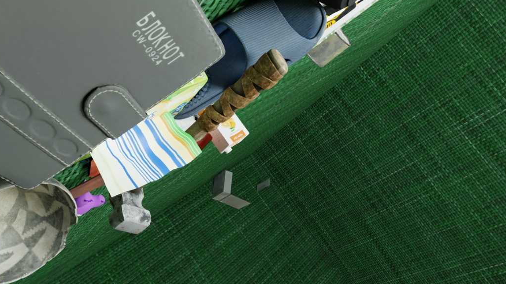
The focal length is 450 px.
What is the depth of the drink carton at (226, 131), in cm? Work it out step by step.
Opposite edges: (214, 146), (243, 124)
Physical size: about 7.2 cm
Size in the image = sqrt((243 - 214)^2 + (146 - 124)^2) = 36 px
Distance from the camera = focal length * physical size / size in the image = 450 * 7.2 / 36 = 90.0 cm
